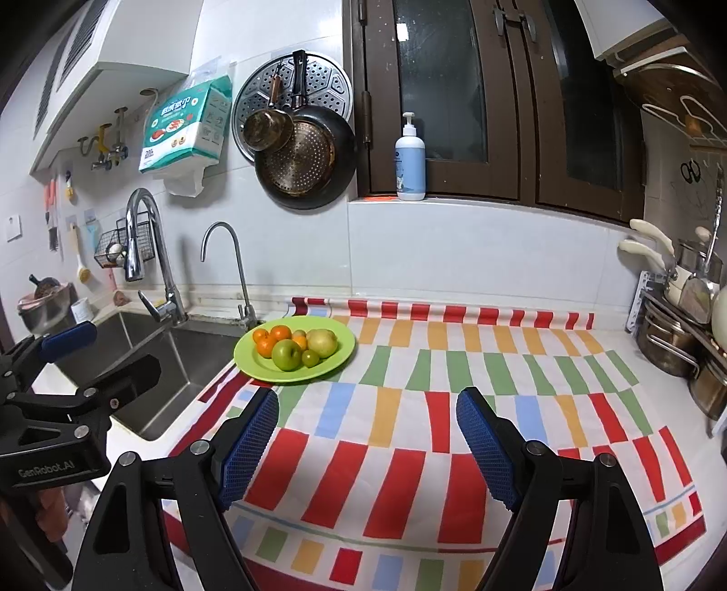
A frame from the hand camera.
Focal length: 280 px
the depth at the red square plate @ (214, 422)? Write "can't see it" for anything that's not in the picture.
can't see it
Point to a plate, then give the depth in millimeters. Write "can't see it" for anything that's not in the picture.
(338, 359), 444mm
